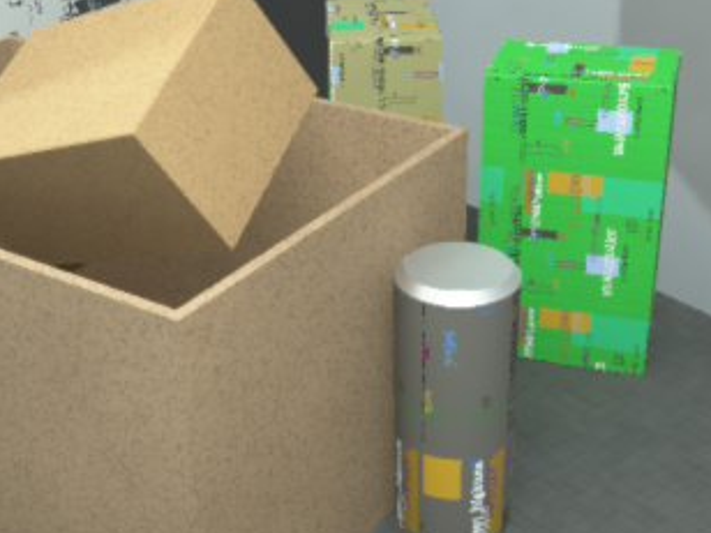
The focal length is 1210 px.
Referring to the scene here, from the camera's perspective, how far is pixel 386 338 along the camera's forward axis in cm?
52.9

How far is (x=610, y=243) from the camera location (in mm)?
643

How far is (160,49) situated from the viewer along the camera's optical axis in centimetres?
46.7

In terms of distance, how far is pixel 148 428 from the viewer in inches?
17.01

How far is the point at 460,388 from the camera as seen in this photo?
503 millimetres

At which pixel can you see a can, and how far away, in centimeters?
(455,393), 50.4 centimeters

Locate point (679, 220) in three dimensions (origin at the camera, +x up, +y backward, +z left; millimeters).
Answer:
(43, -1141, -301)

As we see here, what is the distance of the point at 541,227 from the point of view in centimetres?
65.0

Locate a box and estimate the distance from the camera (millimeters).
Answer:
(578, 192), 635 millimeters

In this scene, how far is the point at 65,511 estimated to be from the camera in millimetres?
487

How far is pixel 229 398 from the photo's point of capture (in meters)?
0.44

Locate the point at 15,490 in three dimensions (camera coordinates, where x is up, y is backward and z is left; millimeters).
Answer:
(-94, -503, 143)
